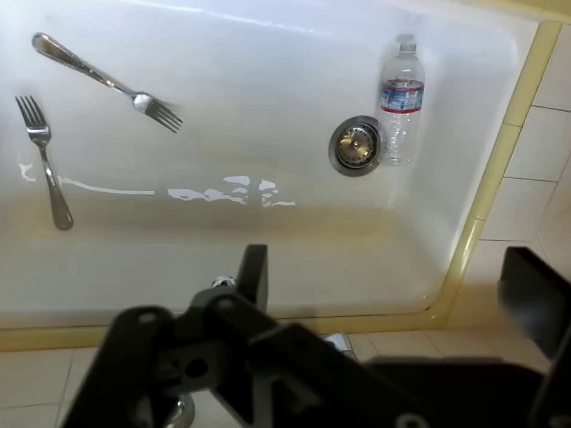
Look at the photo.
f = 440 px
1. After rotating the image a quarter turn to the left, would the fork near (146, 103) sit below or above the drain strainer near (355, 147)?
below
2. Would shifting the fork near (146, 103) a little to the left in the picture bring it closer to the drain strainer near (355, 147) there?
no
